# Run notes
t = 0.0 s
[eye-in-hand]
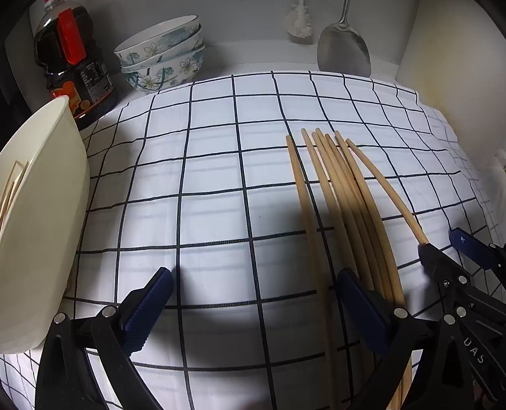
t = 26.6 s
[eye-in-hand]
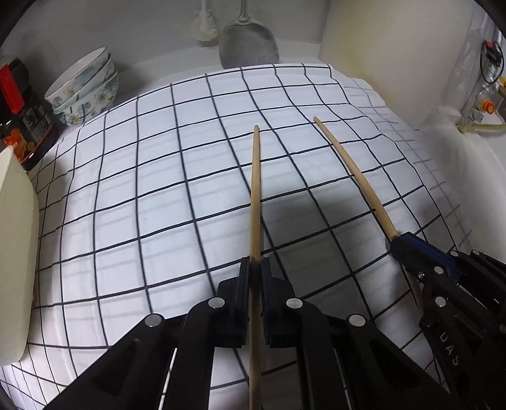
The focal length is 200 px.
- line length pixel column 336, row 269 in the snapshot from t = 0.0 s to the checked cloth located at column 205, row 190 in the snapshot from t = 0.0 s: 10.5 centimeters
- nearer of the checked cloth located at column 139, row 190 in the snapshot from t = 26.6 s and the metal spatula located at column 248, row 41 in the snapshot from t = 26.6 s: the checked cloth
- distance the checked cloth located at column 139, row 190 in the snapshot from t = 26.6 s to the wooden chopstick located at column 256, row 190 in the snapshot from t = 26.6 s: 10.3 centimeters
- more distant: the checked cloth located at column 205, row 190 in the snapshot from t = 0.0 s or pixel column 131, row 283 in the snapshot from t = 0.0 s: the checked cloth located at column 205, row 190 in the snapshot from t = 0.0 s
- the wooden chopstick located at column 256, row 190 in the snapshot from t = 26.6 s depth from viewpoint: 15.7 centimeters
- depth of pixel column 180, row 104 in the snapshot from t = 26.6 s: 21.0 centimeters
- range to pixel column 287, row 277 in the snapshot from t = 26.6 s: 12.7 centimeters
